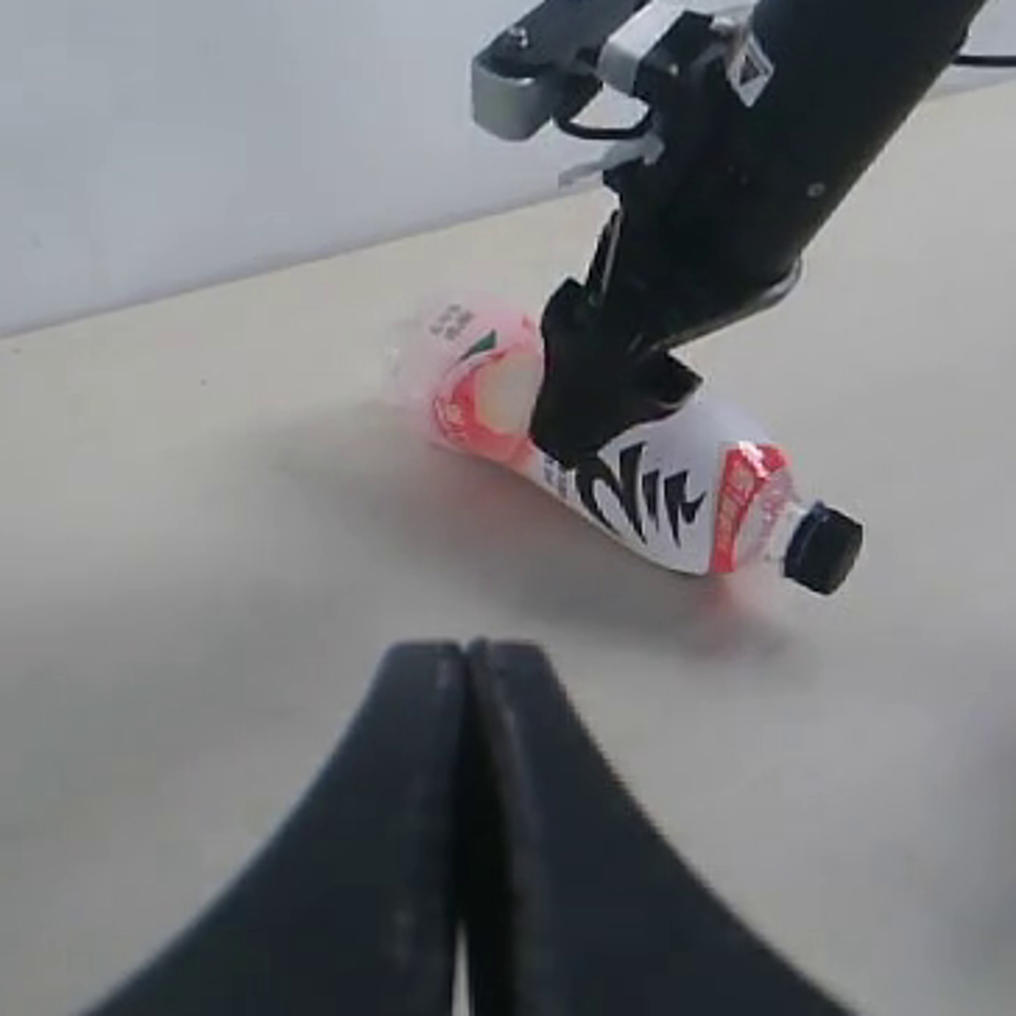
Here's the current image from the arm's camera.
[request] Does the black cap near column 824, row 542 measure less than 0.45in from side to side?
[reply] No
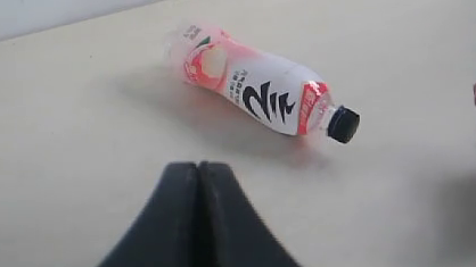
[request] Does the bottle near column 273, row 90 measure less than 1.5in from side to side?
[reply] No
